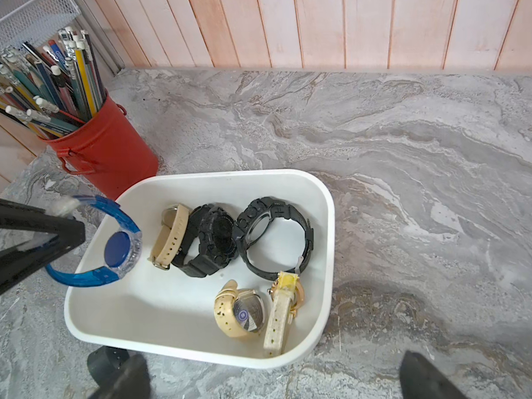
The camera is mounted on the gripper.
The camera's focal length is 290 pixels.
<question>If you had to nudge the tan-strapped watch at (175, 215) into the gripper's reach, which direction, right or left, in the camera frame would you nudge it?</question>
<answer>right</answer>
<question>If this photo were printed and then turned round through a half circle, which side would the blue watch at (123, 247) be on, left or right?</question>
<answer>right</answer>
